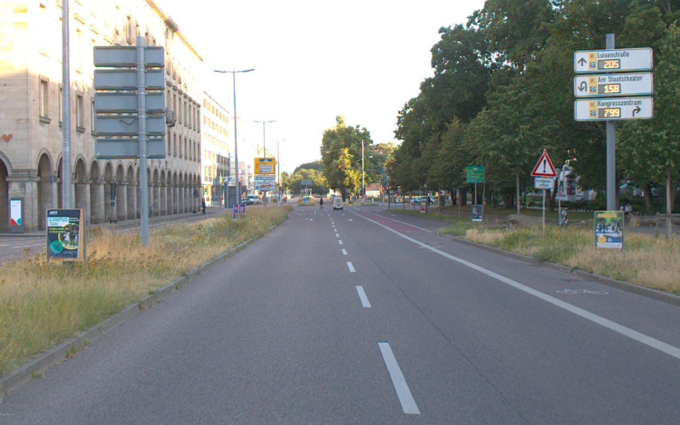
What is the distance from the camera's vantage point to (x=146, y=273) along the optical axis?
49.0 ft

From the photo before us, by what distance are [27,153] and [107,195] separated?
18.7 meters

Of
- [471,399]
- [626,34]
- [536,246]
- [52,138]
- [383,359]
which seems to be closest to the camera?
[471,399]

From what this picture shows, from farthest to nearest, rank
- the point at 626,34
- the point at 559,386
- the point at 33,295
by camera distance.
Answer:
the point at 626,34 → the point at 33,295 → the point at 559,386

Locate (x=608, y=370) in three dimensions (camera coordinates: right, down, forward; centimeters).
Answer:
(253, 142, 771)

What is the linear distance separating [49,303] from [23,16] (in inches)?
1594

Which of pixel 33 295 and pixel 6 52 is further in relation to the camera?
pixel 6 52

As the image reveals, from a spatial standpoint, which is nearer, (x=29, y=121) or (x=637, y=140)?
(x=637, y=140)

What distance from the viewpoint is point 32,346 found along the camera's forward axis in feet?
23.6

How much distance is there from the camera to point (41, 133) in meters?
46.4

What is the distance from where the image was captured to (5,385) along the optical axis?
6121mm

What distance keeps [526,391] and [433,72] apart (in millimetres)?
70530

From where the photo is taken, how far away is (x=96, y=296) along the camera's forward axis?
9546 mm

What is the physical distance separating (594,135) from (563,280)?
36572 millimetres

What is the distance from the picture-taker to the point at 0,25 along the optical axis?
1753 inches

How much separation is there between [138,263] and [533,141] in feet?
98.4

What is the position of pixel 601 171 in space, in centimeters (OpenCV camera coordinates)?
(1569, -237, 4886)

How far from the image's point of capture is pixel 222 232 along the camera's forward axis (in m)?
29.1

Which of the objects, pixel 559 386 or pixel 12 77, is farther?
pixel 12 77

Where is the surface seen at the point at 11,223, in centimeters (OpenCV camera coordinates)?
(-1849, 58, 4474)

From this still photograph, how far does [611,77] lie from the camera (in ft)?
65.2

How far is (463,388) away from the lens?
683 cm

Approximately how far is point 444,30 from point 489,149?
37858mm
